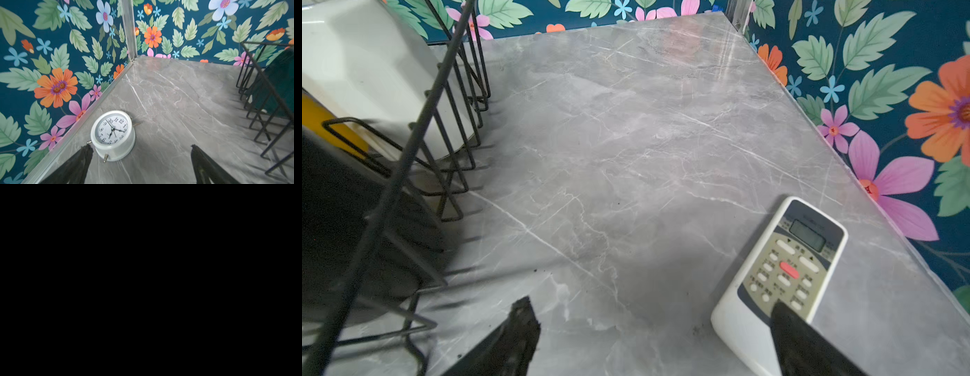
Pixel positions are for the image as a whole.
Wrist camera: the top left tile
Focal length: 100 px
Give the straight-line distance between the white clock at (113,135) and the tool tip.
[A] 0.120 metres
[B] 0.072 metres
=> [A]
